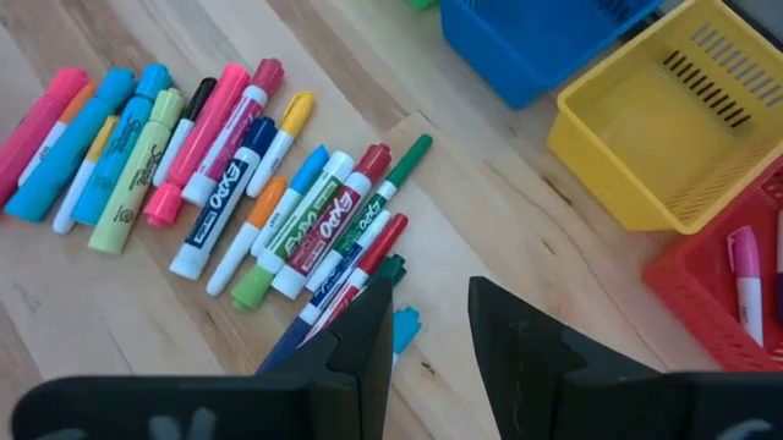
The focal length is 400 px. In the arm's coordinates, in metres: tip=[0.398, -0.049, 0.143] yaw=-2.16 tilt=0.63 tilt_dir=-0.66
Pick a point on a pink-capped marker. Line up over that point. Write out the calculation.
Pink-capped marker: at (740, 240)
Where the gripper would land: (396, 313)
Gap right in the image: about 0.246 m
Gap up in the image: about 0.051 m
Image right, in the arm's axes = (cos(yaw), sin(yaw)) = (cos(-2.16), sin(-2.16)) = (-0.556, -0.831)
Image up, in the arm's axes = (-sin(yaw), cos(yaw)) = (0.831, -0.556)
Move = gap right * image right + gap up * image up = 0.246 * (-0.556, -0.831) + 0.051 * (0.831, -0.556) = (-0.094, -0.233) m
Target = tip + move = (0.398, -0.049) + (-0.094, -0.233) = (0.304, -0.282) m
Length of the move = sqrt((-0.094)^2 + (-0.233)^2) = 0.251 m
Lined up before the move (within 0.02 m)? 0.251 >= 0.02, so no
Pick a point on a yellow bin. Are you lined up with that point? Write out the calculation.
Yellow bin: at (667, 133)
Where the gripper would land: (396, 313)
Gap right in the image: about 0.210 m
Gap up in the image: about 0.136 m
Image right, in the arm's axes = (cos(yaw), sin(yaw)) = (cos(-2.16), sin(-2.16)) = (-0.556, -0.831)
Image up, in the arm's axes = (-sin(yaw), cos(yaw)) = (0.831, -0.556)
Move = gap right * image right + gap up * image up = 0.210 * (-0.556, -0.831) + 0.136 * (0.831, -0.556) = (-0.004, -0.250) m
Target = tip + move = (0.398, -0.049) + (-0.004, -0.250) = (0.394, -0.299) m
Length of the move = sqrt((-0.004)^2 + (-0.250)^2) = 0.250 m
Lined up (within 0.02 m)? 0.250 >= 0.02, so no
